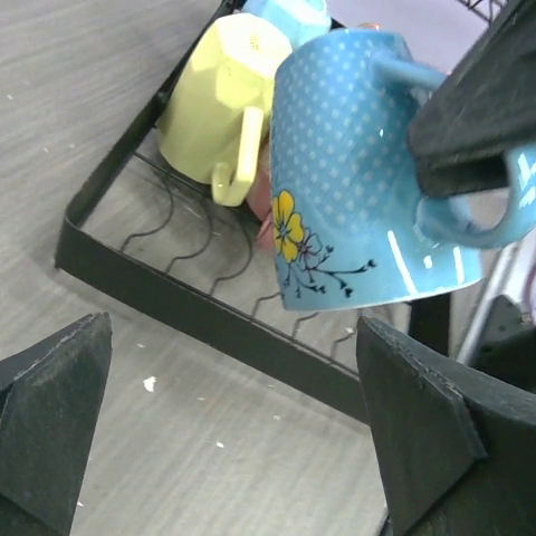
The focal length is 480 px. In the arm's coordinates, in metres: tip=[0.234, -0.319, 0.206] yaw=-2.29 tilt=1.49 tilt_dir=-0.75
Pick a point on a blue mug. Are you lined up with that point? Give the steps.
Blue mug: pixel (377, 242)
Where the gripper would land if lowered straight down: (119, 466)
Error right in the image: about 0.048 m
Error up in the image: about 0.036 m
Image right, in the arm's axes = (cos(yaw), sin(yaw)) = (cos(-2.29), sin(-2.29)) = (-0.659, -0.752)
Image up, in the arm's axes = (-sin(yaw), cos(yaw)) = (0.752, -0.659)
Move = error right * image right + error up * image up = 0.048 * (-0.659, -0.752) + 0.036 * (0.752, -0.659) = (-0.005, -0.060) m
Target = tip + move = (0.234, -0.319) + (-0.005, -0.060) = (0.229, -0.379) m
Length of the move = sqrt((-0.005)^2 + (-0.060)^2) = 0.060 m
Lined up (within 0.02 m)? 0.060 >= 0.02, so no
